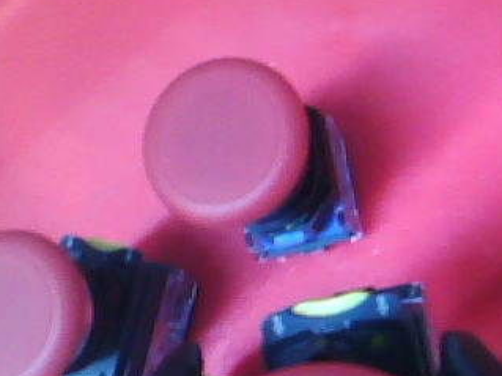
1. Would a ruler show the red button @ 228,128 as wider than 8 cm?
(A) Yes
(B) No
B
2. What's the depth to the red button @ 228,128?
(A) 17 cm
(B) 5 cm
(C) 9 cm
A
